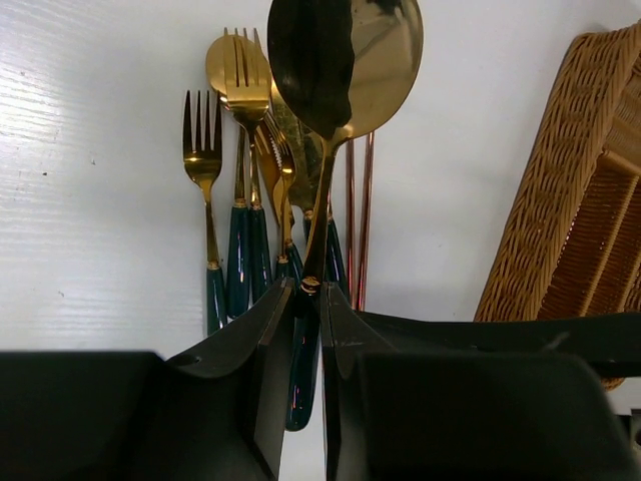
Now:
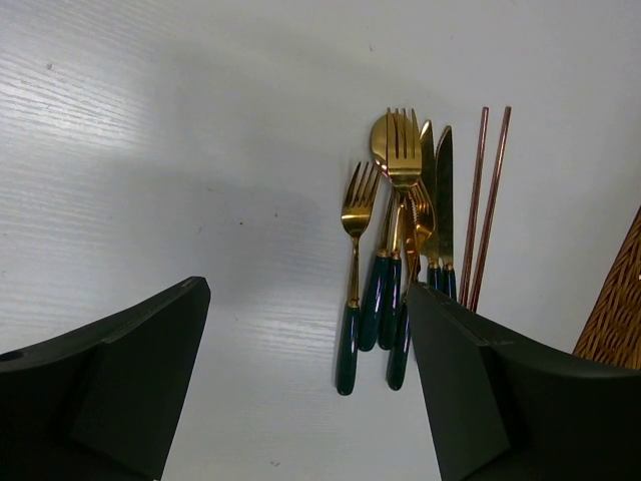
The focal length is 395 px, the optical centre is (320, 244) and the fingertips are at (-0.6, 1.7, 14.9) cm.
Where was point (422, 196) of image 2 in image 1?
[275, 133]
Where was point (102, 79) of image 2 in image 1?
out of view
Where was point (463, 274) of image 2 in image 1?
[346, 224]
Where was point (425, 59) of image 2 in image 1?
out of view
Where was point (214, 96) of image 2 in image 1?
out of view
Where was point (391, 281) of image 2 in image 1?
[254, 237]
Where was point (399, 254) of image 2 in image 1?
[260, 203]
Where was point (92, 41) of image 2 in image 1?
out of view
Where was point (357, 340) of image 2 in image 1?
[224, 308]
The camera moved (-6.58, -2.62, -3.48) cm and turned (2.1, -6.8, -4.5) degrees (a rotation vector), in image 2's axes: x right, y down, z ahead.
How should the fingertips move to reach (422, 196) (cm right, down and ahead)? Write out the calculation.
Same point in image 1: (275, 133)
Lens distortion: small
Without the rotation = (275, 133) rotated by (-2.1, 6.8, 4.5) degrees = (330, 148)
Parallax in x = 330 − 422 = -92 px
Pixels from centre = 330 − 320 = 10 px
Depth = (focal length × move right − pixels from centre × move ahead) / parallax = (395 × (-6.58) − 10 × (-3.48)) / (-92) = (-2599.1 − (-34.8)) / (-92) = -2564.3 / (-92) = 27.9 cm
Right of the camera = (x − centre x) × depth / focal length = (422 − 320) × 27.9 / 395 = 7.2 cm
Down from the camera = (y − centre y) × depth / focal length = (196 − 244) × 27.9 / 395 = -3.4 cm
Offset = (right, down, depth) − fingertips = (7.2, -3.4, 27.9) − (-0.6, 1.7, 14.9) = (7.8, -5.1, 13.0) cm
Is that point where the fingertips would close? no
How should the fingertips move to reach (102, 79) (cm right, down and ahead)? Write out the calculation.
Same point in image 1: out of view, so can't triangulate
Depth ≈ 20.9 cm
Right of the camera ≈ -11.7 cm
Down from the camera ≈ -8.8 cm
Offset = (right, down, depth) − fingertips = (-11.7, -8.8, 20.9) − (-0.6, 1.7, 14.9) = (-11.1, -10.5, 6.0) cm
Is that point where the fingertips would close? no
